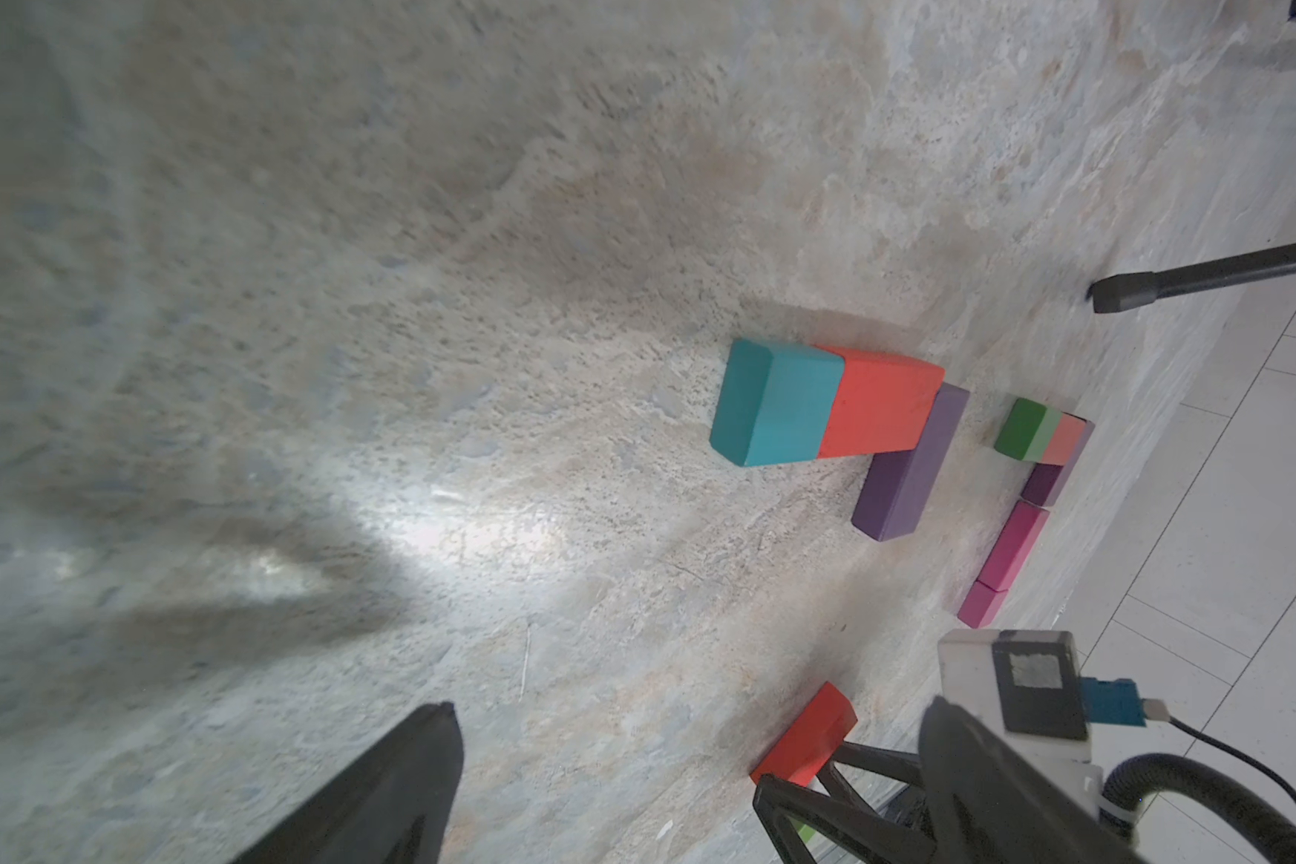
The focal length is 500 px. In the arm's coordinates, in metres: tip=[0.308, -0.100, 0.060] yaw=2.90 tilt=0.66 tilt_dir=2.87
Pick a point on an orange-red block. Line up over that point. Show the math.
Orange-red block: at (880, 406)
Where the gripper would land: (580, 579)
Error right in the image ≈ 0.096 m
Error up in the image ≈ 0.025 m
Image right, in the arm's axes = (cos(yaw), sin(yaw)) = (cos(2.90), sin(2.90)) = (-0.971, 0.239)
Image up, in the arm's axes = (-sin(yaw), cos(yaw)) = (-0.239, -0.971)
Move = error right · image right + error up · image up = 0.096 · (-0.971, 0.239) + 0.025 · (-0.239, -0.971) = (-0.099, -0.001) m
New position = tip + move = (0.308, -0.100) + (-0.099, -0.001) = (0.209, -0.101) m
Length of the move = √((-0.099)² + (-0.001)²) = 0.099 m
Lined up before the move (within 0.02 m)? 0.099 ≥ 0.02, so no
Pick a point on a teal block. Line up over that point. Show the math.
Teal block: at (775, 406)
Where the gripper would land: (580, 579)
Error right in the image ≈ 0.050 m
Error up in the image ≈ 0.037 m
Image right, in the arm's axes = (cos(yaw), sin(yaw)) = (cos(2.90), sin(2.90)) = (-0.971, 0.239)
Image up, in the arm's axes = (-sin(yaw), cos(yaw)) = (-0.239, -0.971)
Move = error right · image right + error up · image up = 0.050 · (-0.971, 0.239) + 0.037 · (-0.239, -0.971) = (-0.057, -0.024) m
New position = tip + move = (0.308, -0.100) + (-0.057, -0.024) = (0.251, -0.124) m
Length of the move = √((-0.057)² + (-0.024)²) = 0.062 m
Lined up before the move (within 0.02 m)? 0.062 ≥ 0.02, so no
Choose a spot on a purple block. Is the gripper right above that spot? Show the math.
Purple block: at (910, 474)
Where the gripper would land: (580, 579)
Error right in the image ≈ 0.126 m
Error up in the image ≈ -0.010 m (as if seen from straight overhead; perspective puts the point's pixel above the landing spot)
Image right, in the arm's axes = (cos(yaw), sin(yaw)) = (cos(2.90), sin(2.90)) = (-0.971, 0.239)
Image up, in the arm's axes = (-sin(yaw), cos(yaw)) = (-0.239, -0.971)
Move = error right · image right + error up · image up = 0.126 · (-0.971, 0.239) + (-0.010) · (-0.239, -0.971) = (-0.120, 0.040) m
New position = tip + move = (0.308, -0.100) + (-0.120, 0.040) = (0.188, -0.060) m
Length of the move = √((-0.120)² + 0.040²) = 0.126 m
Lined up (within 0.02 m)? 0.126 ≥ 0.02, so no
